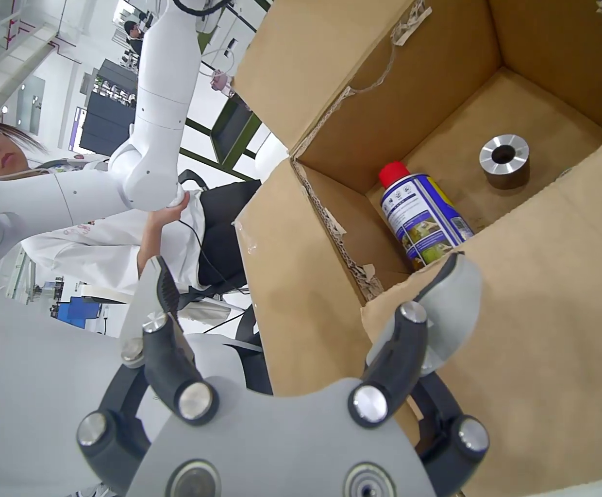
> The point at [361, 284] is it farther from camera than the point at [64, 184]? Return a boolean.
false
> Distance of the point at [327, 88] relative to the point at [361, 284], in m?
0.188
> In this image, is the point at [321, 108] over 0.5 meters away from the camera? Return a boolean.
false
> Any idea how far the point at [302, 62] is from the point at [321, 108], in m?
0.050
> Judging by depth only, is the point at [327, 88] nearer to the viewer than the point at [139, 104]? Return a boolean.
true
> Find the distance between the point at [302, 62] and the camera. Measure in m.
0.221
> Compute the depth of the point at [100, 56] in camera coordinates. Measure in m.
3.904
